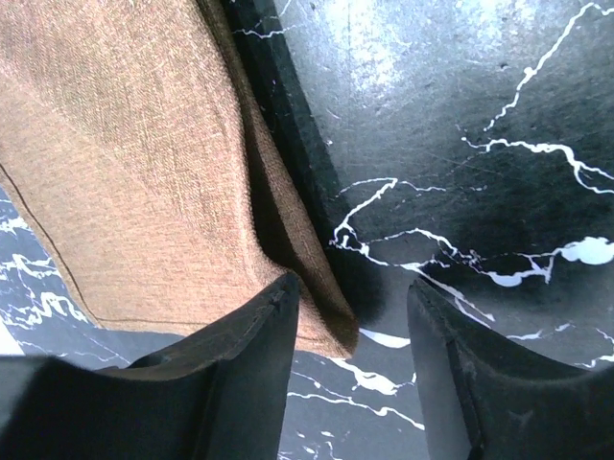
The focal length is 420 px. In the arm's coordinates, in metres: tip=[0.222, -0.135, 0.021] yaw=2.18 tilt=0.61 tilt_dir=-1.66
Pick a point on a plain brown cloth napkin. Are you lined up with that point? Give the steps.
Plain brown cloth napkin: at (112, 128)
Where the gripper would land if lowered straight down: (366, 266)
Offset right in the image ≈ -0.117 m
Offset up in the image ≈ 0.042 m
Image right, in the arm's axes = (cos(yaw), sin(yaw)) = (cos(2.18), sin(2.18)) = (-0.572, 0.820)
Image up, in the arm's axes = (-sin(yaw), cos(yaw)) = (-0.820, -0.572)
Move = offset right × image right + offset up × image up = -0.117 × (-0.572, 0.820) + 0.042 × (-0.820, -0.572) = (0.032, -0.120) m
New position = tip + move = (0.222, -0.135) + (0.032, -0.120) = (0.254, -0.255) m
Distance to move = √(0.032² + (-0.120)²) = 0.124 m
Lined up (within 0.02 m)? 0.124 ≥ 0.02, so no
